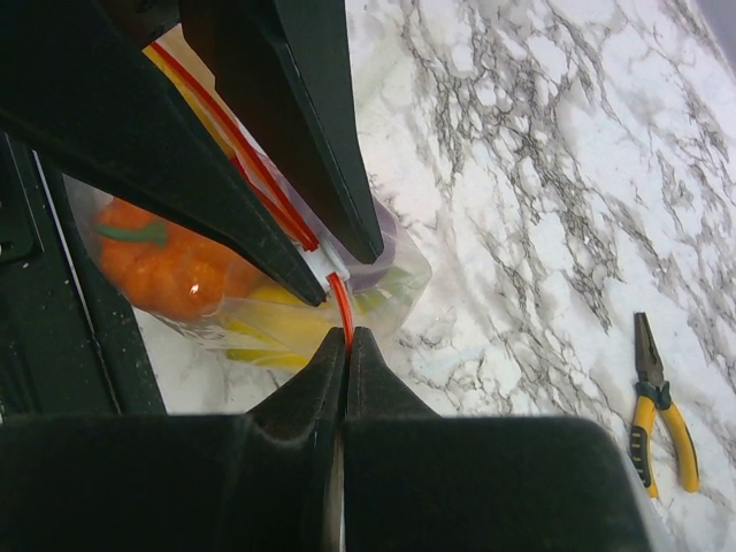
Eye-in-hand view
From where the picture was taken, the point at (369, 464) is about 0.032 m away.
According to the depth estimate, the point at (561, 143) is 0.455 m from the camera.
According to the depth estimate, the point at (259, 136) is 0.121 m from the camera.
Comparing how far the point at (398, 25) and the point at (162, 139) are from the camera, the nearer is the point at (162, 139).
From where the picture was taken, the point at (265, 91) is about 0.100 m away.
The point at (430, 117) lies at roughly 0.422 m from the camera.
